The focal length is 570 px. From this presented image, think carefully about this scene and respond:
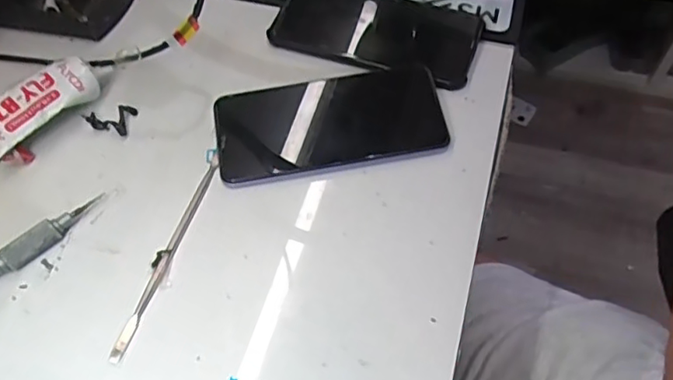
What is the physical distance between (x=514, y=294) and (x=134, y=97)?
0.388 metres

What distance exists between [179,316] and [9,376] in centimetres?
10.1

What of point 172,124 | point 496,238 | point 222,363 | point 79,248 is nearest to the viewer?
point 222,363

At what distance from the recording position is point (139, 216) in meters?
0.389

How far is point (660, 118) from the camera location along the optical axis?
4.668 ft

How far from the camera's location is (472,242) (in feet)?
1.219

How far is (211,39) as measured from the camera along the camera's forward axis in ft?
1.578

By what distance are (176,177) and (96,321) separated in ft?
0.366

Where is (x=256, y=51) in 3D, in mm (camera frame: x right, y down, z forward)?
(-66, -114, 470)

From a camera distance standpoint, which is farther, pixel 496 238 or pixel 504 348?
pixel 496 238

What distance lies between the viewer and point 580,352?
47.3 cm

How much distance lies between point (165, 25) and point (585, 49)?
1.261 meters

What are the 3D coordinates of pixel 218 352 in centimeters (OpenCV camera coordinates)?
(-6.9, 9.6, 33.6)

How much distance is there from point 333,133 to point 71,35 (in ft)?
0.857

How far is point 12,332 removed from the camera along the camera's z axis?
0.348 meters

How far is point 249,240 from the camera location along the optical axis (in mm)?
377

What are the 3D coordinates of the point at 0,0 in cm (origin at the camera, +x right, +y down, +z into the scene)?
(-28.2, -15.9, 47.8)

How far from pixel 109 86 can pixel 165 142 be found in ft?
0.249

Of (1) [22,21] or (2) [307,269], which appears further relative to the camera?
(1) [22,21]

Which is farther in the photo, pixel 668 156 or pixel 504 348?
pixel 668 156

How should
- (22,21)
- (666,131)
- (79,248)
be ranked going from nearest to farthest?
(79,248), (22,21), (666,131)

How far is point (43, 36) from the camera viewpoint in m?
0.501

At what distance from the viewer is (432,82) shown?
434 millimetres
